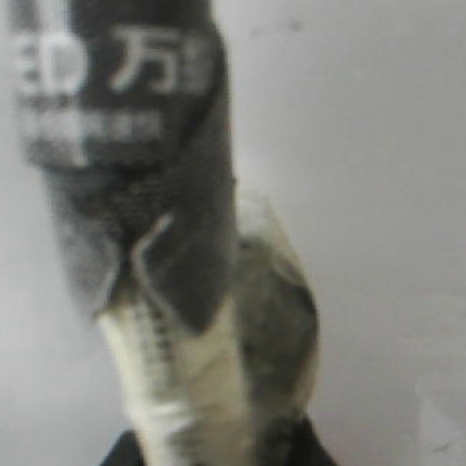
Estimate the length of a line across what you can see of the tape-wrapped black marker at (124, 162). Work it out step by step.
True span ≈ 1.7 cm
Edges: (43, 167), (228, 157)
Apparent span = sqrt((228 - 43)^2 + (167 - 157)^2) = 185 px
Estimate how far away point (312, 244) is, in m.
0.106
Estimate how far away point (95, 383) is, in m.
0.118
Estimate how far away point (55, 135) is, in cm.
6.0
